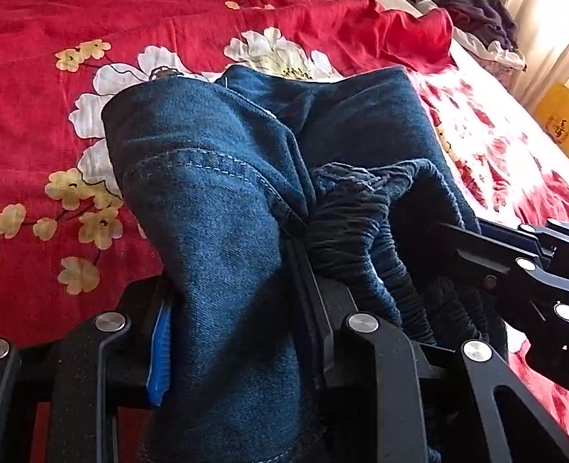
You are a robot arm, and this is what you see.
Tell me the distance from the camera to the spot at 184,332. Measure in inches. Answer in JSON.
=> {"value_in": 3.5}
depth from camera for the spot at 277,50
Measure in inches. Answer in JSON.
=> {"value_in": 14.3}
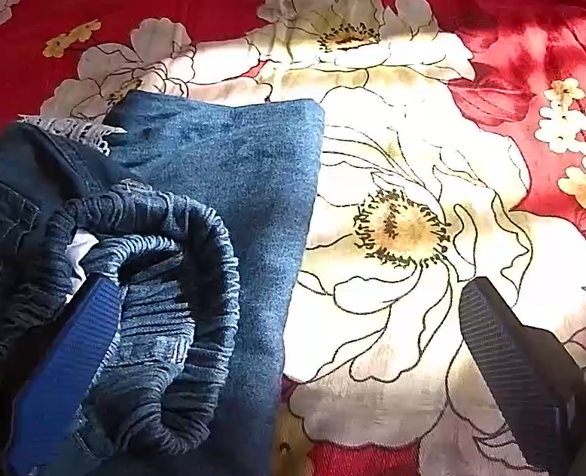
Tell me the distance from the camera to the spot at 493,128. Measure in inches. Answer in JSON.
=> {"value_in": 8.8}
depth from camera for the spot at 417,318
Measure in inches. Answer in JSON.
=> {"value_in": 6.5}
